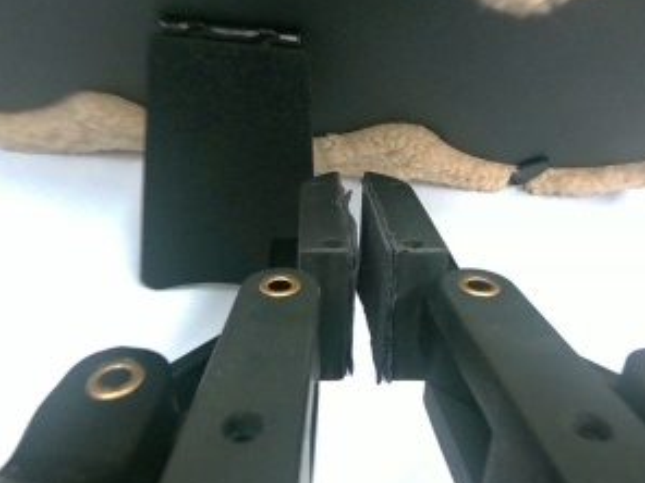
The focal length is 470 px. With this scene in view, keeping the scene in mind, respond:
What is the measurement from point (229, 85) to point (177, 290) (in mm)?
62

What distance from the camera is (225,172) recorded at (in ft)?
0.448

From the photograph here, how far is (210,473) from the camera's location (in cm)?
4.8

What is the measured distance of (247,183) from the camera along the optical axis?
134 millimetres

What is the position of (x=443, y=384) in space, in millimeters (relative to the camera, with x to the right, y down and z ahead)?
(20, 23, 78)

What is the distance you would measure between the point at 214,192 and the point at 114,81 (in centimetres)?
5.2

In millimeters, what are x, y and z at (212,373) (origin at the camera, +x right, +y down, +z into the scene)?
(-14, 17, 60)

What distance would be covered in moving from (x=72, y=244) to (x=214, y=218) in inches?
1.87

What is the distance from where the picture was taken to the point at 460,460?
0.069 m

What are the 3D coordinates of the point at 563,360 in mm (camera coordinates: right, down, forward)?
(31, 15, 61)

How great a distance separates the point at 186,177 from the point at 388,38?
0.070m

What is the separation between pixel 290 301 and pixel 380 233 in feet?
0.085

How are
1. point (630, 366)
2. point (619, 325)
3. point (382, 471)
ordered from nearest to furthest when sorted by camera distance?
point (630, 366)
point (382, 471)
point (619, 325)

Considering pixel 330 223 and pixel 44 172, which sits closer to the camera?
pixel 330 223

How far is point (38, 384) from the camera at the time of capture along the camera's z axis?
0.124 metres

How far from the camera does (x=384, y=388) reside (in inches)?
5.21

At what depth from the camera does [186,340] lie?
0.440 feet

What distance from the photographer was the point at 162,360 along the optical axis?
0.064 metres

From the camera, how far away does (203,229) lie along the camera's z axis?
0.455 ft

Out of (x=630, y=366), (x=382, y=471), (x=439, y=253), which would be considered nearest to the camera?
(x=630, y=366)

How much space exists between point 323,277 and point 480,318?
2.8cm

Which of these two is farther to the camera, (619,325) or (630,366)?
(619,325)

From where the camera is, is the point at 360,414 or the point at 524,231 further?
the point at 524,231
